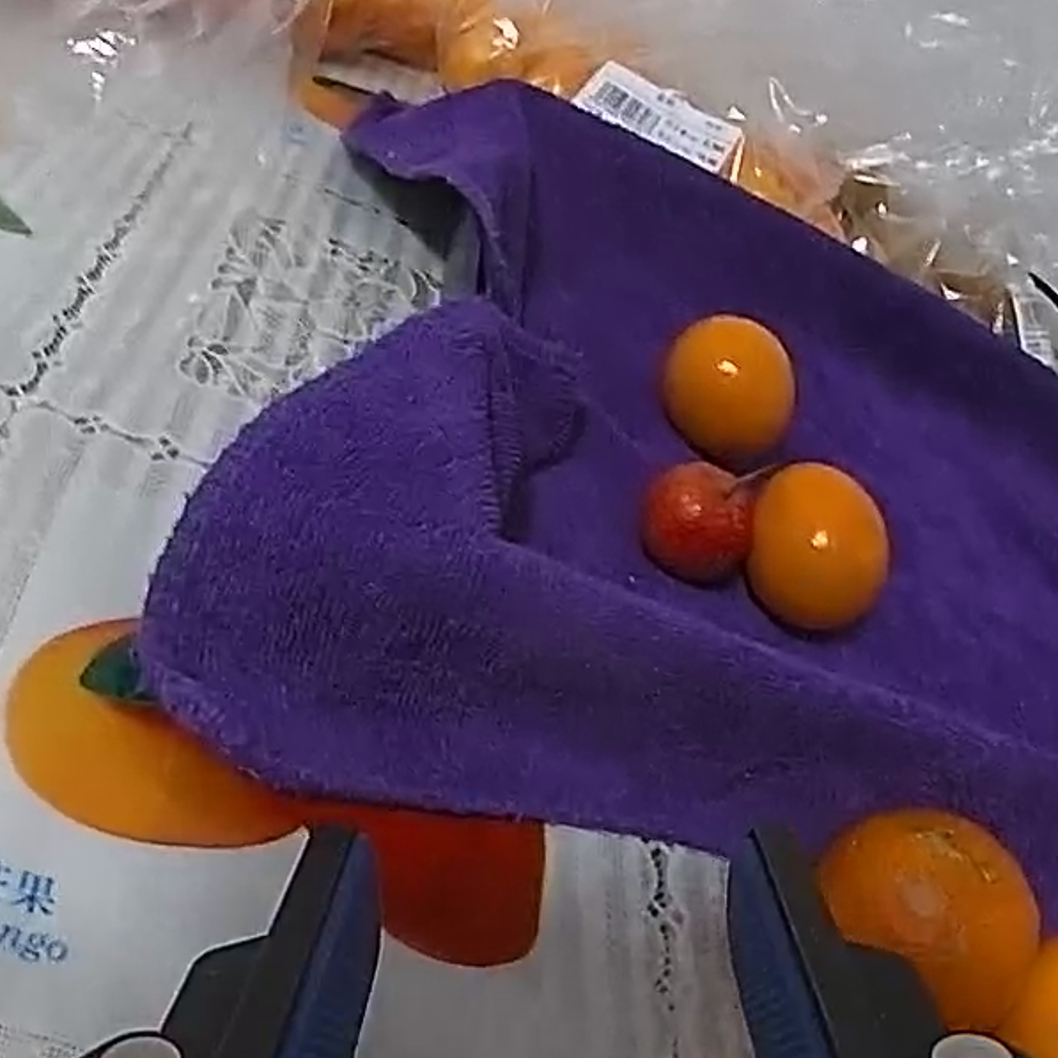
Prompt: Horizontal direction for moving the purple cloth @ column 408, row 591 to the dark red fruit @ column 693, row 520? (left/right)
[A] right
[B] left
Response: [A]

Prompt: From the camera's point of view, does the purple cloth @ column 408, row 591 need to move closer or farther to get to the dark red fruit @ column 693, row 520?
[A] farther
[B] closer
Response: [A]

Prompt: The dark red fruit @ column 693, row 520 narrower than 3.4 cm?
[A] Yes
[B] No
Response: [A]

